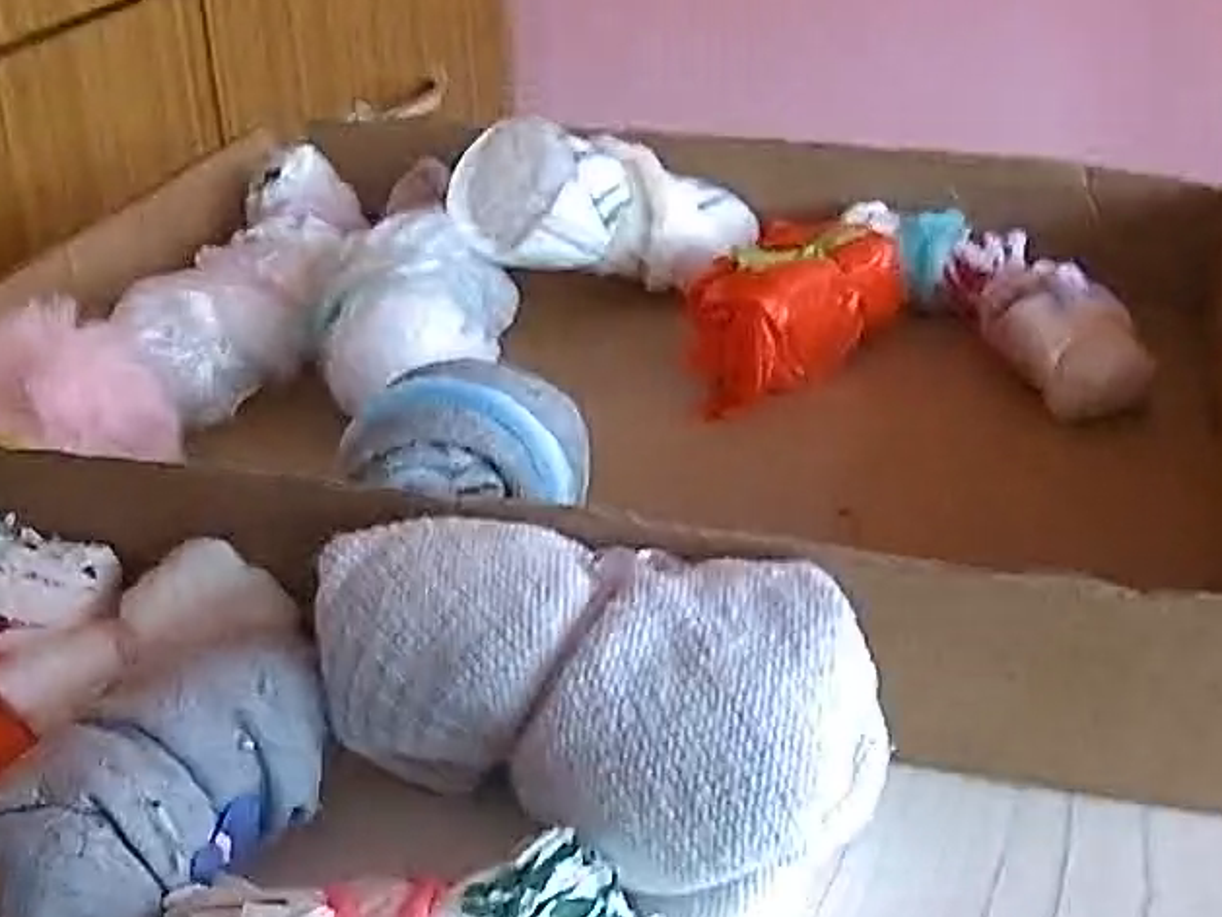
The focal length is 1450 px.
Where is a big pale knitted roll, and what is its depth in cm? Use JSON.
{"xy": [690, 715], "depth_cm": 19.8}
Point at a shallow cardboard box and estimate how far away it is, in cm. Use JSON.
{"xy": [1112, 611], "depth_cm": 21.3}
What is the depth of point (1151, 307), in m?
0.385
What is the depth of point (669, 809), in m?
0.198
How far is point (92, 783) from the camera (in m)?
0.201
